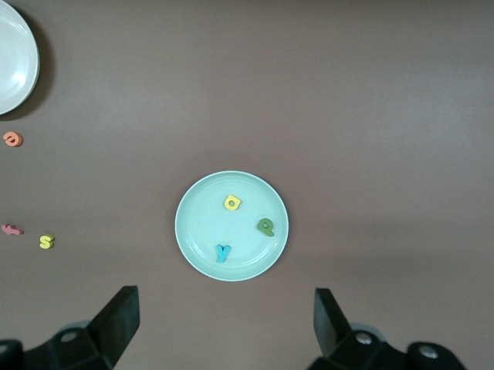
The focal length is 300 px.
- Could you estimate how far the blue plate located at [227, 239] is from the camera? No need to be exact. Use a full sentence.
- The blue plate located at [227, 239] lies at roughly 21 in from the camera.
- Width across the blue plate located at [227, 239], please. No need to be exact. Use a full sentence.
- Width-wise, the blue plate located at [227, 239] comes in at 8 in.
